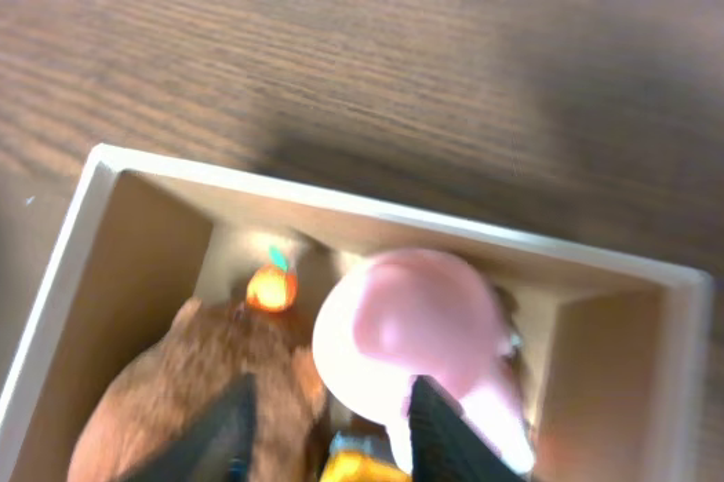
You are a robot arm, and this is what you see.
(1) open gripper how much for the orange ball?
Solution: 20 mm.
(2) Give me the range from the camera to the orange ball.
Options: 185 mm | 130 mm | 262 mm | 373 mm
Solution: 185 mm
